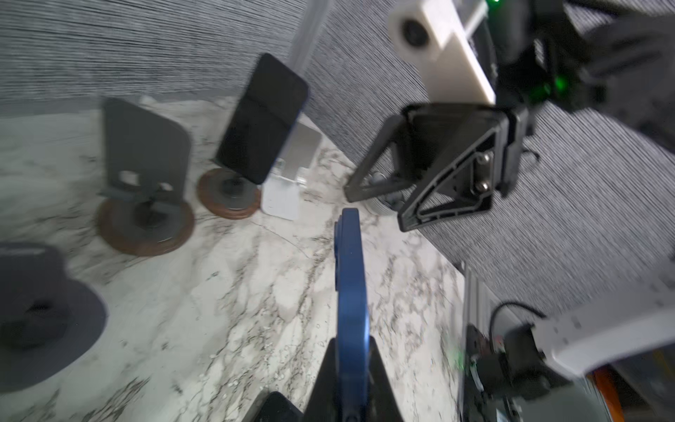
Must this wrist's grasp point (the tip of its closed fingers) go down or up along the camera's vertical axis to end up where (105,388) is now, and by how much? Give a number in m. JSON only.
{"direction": "down", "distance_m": 0.087}

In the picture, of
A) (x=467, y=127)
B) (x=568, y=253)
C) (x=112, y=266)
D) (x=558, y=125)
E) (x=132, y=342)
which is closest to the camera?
(x=467, y=127)

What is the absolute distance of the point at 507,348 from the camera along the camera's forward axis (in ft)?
1.324

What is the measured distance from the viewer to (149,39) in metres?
0.375

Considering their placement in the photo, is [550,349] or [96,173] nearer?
[96,173]

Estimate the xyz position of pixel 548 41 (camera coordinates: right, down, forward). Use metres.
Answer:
(0.162, -0.133, 0.190)

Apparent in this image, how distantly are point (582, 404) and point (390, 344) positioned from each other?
66.8 centimetres

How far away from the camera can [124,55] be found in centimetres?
36.2

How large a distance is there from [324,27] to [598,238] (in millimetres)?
825

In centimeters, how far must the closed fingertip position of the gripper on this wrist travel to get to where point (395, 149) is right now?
16.2

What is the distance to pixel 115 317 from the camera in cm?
23.0

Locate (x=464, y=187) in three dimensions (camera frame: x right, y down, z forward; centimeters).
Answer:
(8.5, -2.0, 17.1)

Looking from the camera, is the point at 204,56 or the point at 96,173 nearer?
the point at 96,173

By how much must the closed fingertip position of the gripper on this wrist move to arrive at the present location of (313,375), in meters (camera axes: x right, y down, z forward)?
(-0.042, 0.138, 0.207)

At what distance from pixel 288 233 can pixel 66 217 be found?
0.250 metres

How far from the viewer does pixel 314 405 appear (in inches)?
2.43

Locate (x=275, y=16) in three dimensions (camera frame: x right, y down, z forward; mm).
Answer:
(-162, -424, 534)

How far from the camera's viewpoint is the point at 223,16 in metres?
0.442

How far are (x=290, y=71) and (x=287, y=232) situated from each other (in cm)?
22.4

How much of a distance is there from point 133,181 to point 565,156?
762 millimetres

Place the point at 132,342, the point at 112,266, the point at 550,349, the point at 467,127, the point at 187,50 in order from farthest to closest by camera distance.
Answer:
1. the point at 187,50
2. the point at 550,349
3. the point at 112,266
4. the point at 132,342
5. the point at 467,127

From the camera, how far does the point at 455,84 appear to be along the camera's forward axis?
0.171 meters

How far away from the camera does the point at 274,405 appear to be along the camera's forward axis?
0.253m

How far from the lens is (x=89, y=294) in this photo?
22.7cm

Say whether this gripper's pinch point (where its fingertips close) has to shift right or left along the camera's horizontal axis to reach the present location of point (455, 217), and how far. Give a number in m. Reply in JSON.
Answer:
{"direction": "right", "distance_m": 0.078}

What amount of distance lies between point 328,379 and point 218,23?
58.5 centimetres
